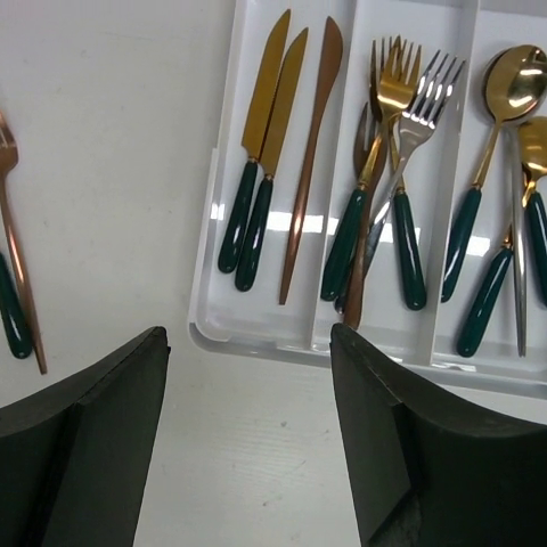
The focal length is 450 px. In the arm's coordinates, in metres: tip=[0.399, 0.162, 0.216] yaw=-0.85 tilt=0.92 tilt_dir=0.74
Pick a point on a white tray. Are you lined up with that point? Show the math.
White tray: pixel (239, 336)
Where the gripper would land, going straight down: (266, 314)
Error right in the image ≈ -0.020 m
Error up in the image ≈ -0.016 m
Image right, in the arm's axes = (cos(yaw), sin(yaw)) = (cos(-0.85), sin(-0.85)) = (0.660, -0.751)
Image up, in the arm's axes = (-sin(yaw), cos(yaw)) = (0.751, 0.660)
Move = error right * image right + error up * image up = -0.020 * (0.660, -0.751) + (-0.016) * (0.751, 0.660) = (-0.025, 0.004) m
New position = tip + move = (0.399, 0.162) + (-0.025, 0.004) = (0.374, 0.166) m
Distance to move = sqrt((-0.025)^2 + 0.004^2) = 0.025 m
Lined up (within 0.02 m)? 0.025 >= 0.02, so no
